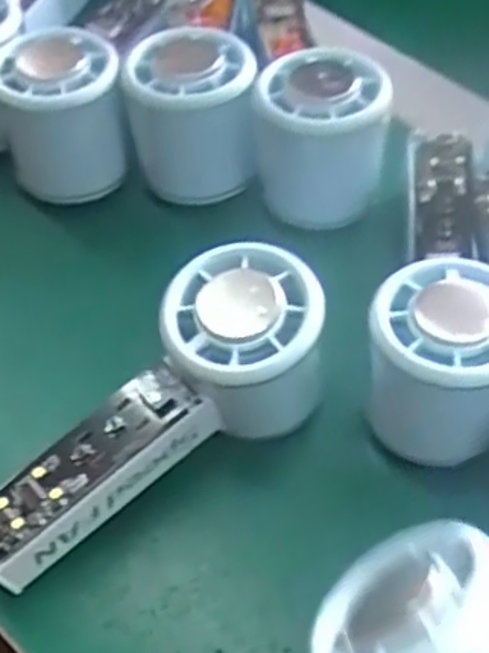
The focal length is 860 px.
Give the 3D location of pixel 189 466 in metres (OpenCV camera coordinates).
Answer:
(-0.021, 0.054, 0.326)

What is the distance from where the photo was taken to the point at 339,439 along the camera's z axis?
1.115ft

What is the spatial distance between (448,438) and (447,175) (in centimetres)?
12.1

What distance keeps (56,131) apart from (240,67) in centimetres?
8.4

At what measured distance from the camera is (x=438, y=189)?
0.364 m

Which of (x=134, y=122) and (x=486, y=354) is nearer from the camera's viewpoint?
(x=486, y=354)

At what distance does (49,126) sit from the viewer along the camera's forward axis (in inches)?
15.02

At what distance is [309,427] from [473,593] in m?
0.145

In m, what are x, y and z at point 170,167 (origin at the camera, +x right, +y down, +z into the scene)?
(-0.033, -0.071, 0.393)

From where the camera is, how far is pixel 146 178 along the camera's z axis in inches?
15.70

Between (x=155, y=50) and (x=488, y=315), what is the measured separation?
19.4 cm

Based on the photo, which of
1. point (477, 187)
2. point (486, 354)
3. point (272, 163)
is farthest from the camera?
point (272, 163)

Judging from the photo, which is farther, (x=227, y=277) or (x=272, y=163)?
(x=272, y=163)

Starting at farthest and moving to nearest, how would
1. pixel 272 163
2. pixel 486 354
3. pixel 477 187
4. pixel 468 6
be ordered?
pixel 468 6 > pixel 272 163 > pixel 477 187 > pixel 486 354

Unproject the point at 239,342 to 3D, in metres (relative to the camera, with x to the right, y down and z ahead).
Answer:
(-0.002, 0.006, 0.299)

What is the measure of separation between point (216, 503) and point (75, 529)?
0.054 metres

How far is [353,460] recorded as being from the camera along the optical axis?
0.336 metres

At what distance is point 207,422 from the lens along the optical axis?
317 mm

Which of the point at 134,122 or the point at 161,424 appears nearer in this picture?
the point at 161,424

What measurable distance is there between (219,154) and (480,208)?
0.383 feet

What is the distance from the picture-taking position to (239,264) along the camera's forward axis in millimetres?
315

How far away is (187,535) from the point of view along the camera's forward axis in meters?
0.316

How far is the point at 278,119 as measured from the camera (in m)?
0.367
